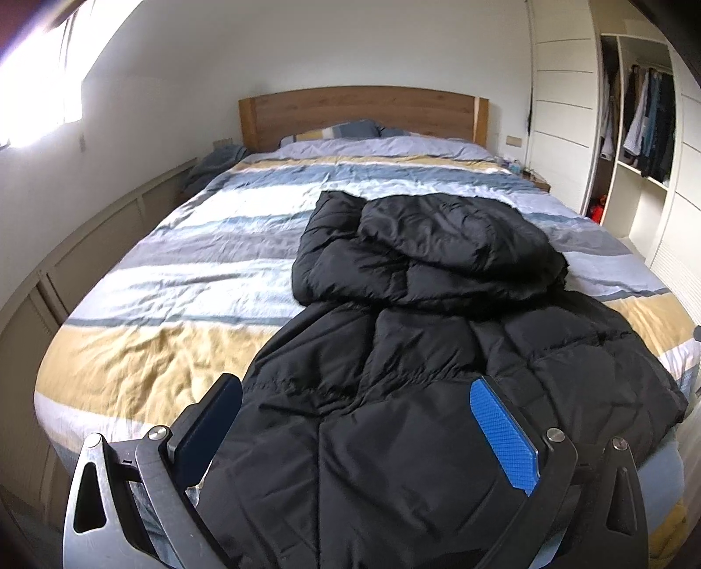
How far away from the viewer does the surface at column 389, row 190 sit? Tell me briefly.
It's 86.6 cm away.

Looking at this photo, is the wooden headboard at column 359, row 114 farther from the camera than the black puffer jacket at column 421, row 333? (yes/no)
Yes.

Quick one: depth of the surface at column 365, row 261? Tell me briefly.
Maybe 34.7 cm.

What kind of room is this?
A bedroom

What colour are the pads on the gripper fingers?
The pads are blue.

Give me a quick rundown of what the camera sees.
A bed with striped bedding and a wooden headboard has a black quilted, puffy item partly folded on top of it. There's a bright window on the left and an open wardrobe with hanging clothes on the right. Two gripper fingers with blue pads show at the bottom of the frame.

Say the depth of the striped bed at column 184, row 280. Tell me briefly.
45.7 cm or so.

